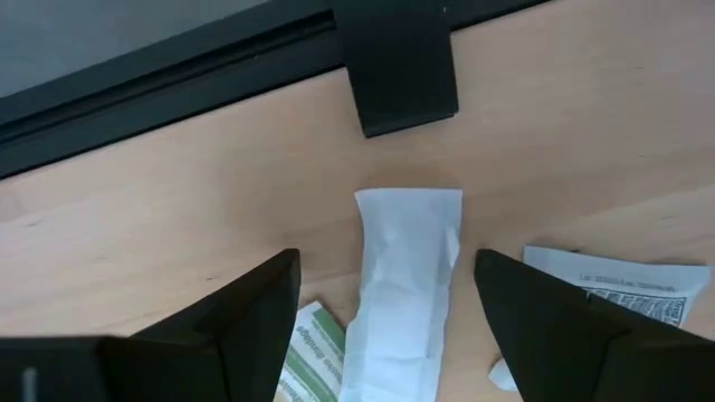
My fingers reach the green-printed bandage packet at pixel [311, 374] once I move 1.1 in left, 1.8 in down and 0.1 in forward.
